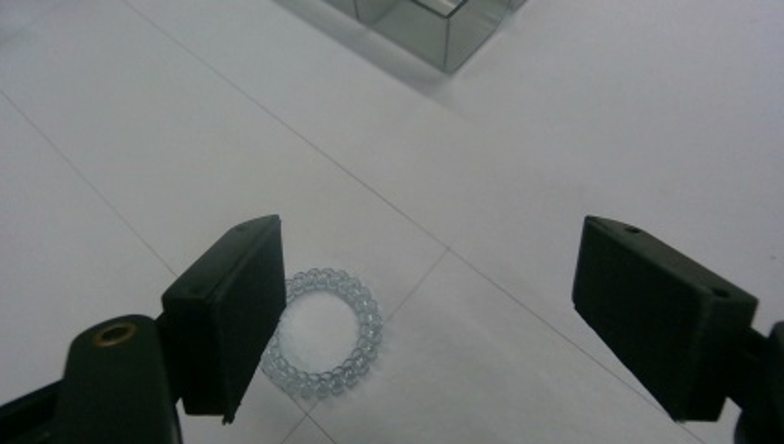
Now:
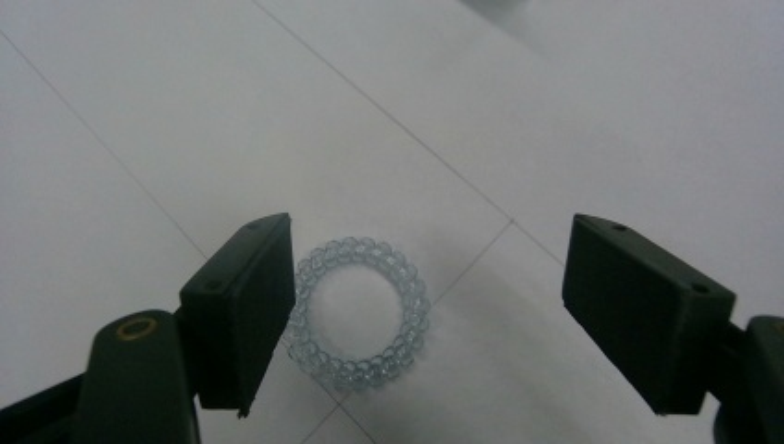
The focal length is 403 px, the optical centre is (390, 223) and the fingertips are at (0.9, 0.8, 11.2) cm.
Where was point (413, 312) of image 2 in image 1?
[368, 328]
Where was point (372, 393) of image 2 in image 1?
[335, 401]
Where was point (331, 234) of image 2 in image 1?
[298, 266]
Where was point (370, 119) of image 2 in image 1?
[328, 172]
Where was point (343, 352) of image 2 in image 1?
[308, 366]
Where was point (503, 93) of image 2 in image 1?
[438, 149]
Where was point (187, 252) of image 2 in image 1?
[167, 280]
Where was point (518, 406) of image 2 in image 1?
[462, 405]
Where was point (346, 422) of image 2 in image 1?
[313, 429]
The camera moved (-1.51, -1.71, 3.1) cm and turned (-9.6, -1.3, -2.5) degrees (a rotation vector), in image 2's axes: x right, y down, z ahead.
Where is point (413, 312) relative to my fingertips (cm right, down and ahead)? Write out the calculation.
In image 1: (368, 328)
Lens distortion: small
Without the rotation = (368, 328) rotated by (9.6, 1.3, 2.5) degrees = (375, 257)
Shift in y = 257 - 312 = -55 px
Pixels from centre = 257 - 223 = 34 px
Depth = (focal length * move down - pixels from centre * move ahead) / shift = (403 * (-1.71) - 34 * 3.1) / (-55) = (-689.13 - 105.4) / (-55) = -794.53 / (-55) = 14.4 cm
Right of the camera = (x - centre x) * depth / focal length = (413 - 390) * 14.4 / 403 = 0.8 cm
Down from the camera = (y - centre y) * depth / focal length = (312 - 223) * 14.4 / 403 = 3.2 cm
From the fingertips = (right, down, depth) - fingertips = (0.8, 3.2, 14.4) - (0.9, 0.8, 11.2) = (-0.1, 2.4, 3.2) cm
Between the fingers? no
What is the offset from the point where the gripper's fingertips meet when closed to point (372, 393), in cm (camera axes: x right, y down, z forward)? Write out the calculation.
In image 1: (335, 401)
Lens distortion: small
Without the rotation = (335, 401) rotated by (9.6, 1.3, 2.5) degrees = (341, 323)
Shift in y = 323 - 393 = -70 px
Pixels from centre = 323 - 223 = 100 px
Depth = (focal length * move down - pixels from centre * move ahead) / shift = (403 * (-1.71) - 100 * 3.1) / (-70) = (-689.13 - 310) / (-70) = -999.13 / (-70) = 14.3 cm
Right of the camera = (x - centre x) * depth / focal length = (372 - 390) * 14.3 / 403 = -0.6 cm
Down from the camera = (y - centre y) * depth / focal length = (393 - 223) * 14.3 / 403 = 6.0 cm
From the fingertips = (right, down, depth) - fingertips = (-0.6, 6.0, 14.3) - (0.9, 0.8, 11.2) = (-1.5, 5.2, 3.1) cm
Between the fingers? no
